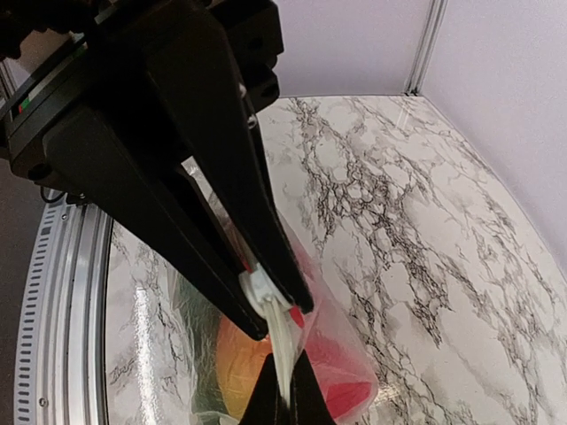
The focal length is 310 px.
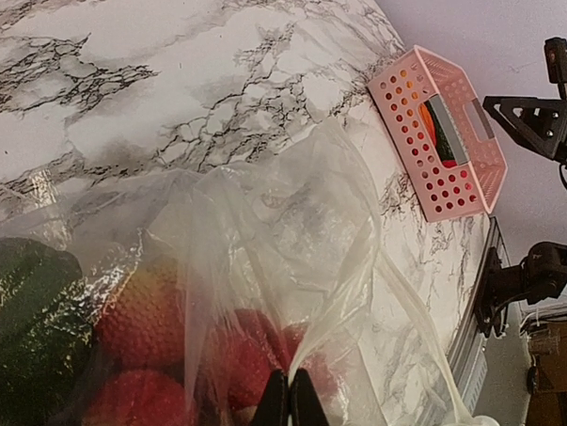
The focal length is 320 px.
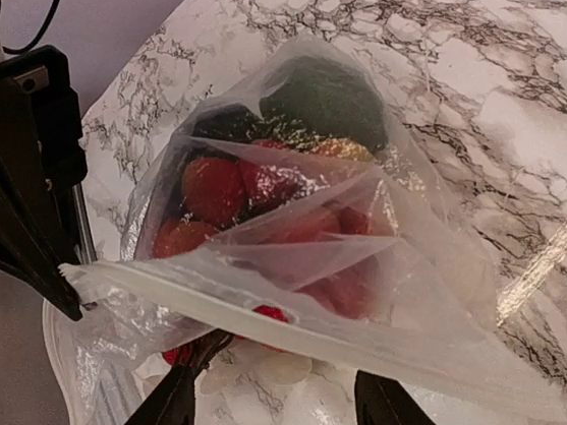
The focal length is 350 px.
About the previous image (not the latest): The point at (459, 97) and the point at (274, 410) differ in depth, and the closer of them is the point at (274, 410).
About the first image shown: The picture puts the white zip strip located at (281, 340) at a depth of 7.6 cm.
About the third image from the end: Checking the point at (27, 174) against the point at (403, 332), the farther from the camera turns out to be the point at (403, 332).
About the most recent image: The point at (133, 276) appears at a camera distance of 7.8 cm.
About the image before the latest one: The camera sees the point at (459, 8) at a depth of 48.3 cm.
